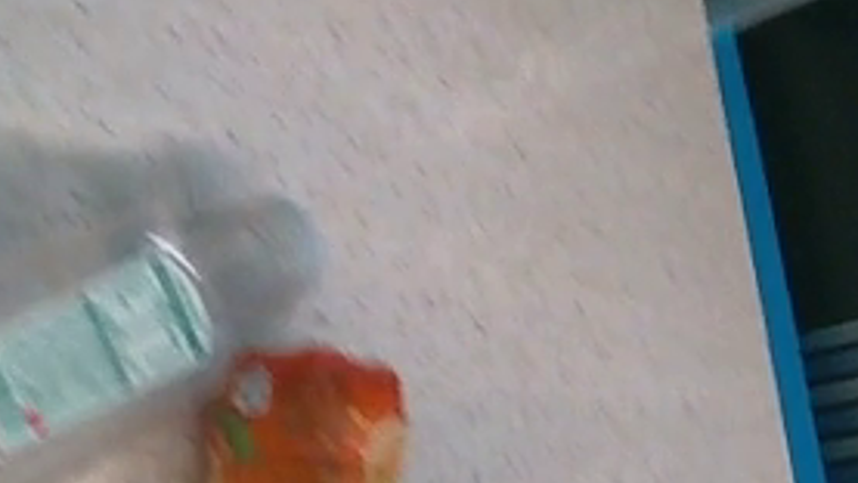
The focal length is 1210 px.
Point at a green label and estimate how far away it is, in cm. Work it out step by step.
Location: (100, 348)
Opposite edges: (60, 297), (115, 408)
Size in pixels = √((115 − 60)² + (408 − 297)²) = 124 px
Real size ≈ 3.1 cm
Depth = focal length × real size ÷ size in pixels = 1210 × 3.1 ÷ 124 = 30.2 cm
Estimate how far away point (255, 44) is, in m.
0.47
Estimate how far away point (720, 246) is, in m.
0.73
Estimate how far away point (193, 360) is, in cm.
33.0
